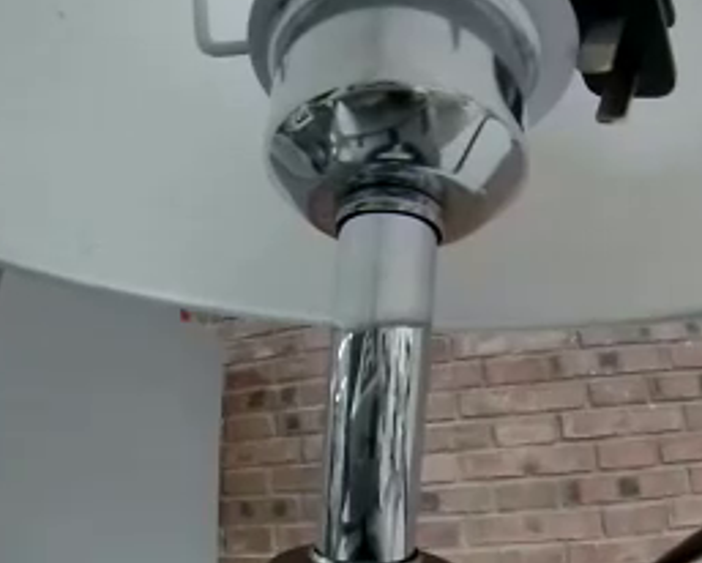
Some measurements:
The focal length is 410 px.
Operator: Does the photo show a chrome stem?
Robot: yes
Operator: what depth is the surface at 99,345 at
[cm]
Robot: 50.1
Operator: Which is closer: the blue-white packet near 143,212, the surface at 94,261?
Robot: not found
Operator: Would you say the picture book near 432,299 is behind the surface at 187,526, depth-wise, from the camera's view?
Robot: not in the image
Operator: If you stretched a string from the surface at 299,561 straight to the surface at 370,509, how long would it be (cm)?
Robot: 2.1
